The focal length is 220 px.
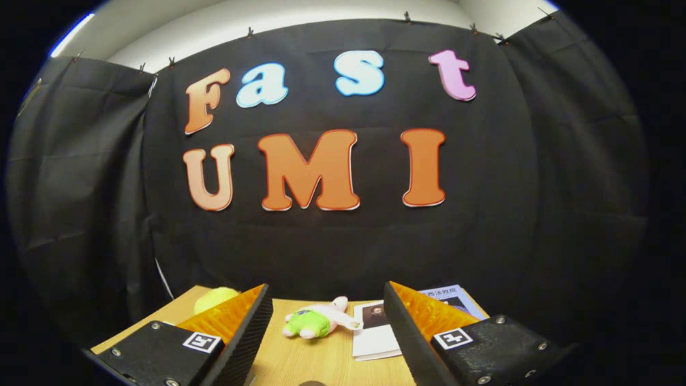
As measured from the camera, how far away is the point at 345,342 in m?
0.47

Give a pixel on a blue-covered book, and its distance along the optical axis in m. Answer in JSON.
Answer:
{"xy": [449, 297], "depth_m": 0.497}

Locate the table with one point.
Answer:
(322,365)

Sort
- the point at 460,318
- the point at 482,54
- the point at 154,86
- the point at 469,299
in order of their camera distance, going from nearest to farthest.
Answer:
the point at 460,318 < the point at 469,299 < the point at 482,54 < the point at 154,86

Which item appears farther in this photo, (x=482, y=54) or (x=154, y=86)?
(x=154, y=86)

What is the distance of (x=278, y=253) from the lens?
0.81m

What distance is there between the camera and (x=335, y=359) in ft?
1.30

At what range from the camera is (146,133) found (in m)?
0.82

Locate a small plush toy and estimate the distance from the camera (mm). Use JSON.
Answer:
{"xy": [317, 320], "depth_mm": 461}

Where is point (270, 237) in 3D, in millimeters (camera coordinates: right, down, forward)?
(-274, 198, 806)

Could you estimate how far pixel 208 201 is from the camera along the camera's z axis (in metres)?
0.82

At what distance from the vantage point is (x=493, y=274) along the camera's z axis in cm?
73.7

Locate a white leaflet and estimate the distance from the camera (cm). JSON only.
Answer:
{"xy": [374, 338], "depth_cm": 43.3}

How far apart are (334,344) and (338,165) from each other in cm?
64.6

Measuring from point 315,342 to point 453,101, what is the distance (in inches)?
40.57

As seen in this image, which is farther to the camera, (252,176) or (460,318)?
(252,176)

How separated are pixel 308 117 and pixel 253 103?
0.26m

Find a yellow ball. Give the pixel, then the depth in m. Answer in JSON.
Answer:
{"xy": [214, 298], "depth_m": 0.526}

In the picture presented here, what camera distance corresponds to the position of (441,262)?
763 mm

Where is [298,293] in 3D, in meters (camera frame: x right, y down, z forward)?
(-0.174, 0.471, 0.810)

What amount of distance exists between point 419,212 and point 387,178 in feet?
0.59

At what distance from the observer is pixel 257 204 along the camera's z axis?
2.634ft
